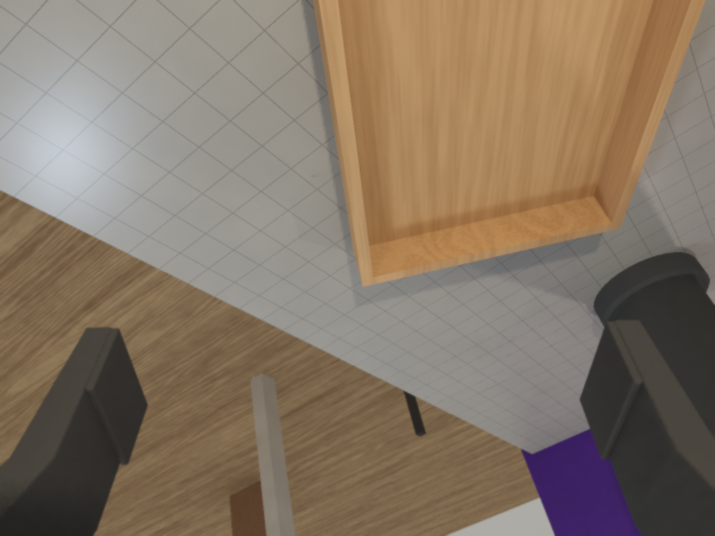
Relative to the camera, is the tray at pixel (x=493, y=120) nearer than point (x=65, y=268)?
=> Yep.
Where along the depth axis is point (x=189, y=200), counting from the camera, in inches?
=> Roughly 13.0 in.
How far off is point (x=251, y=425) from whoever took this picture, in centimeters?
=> Roughly 263.5 cm.
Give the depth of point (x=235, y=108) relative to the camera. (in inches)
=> Roughly 11.5 in.
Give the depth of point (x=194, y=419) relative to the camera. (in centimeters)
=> Roughly 248.5 cm.
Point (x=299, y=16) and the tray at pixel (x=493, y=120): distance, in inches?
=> Roughly 4.8 in.
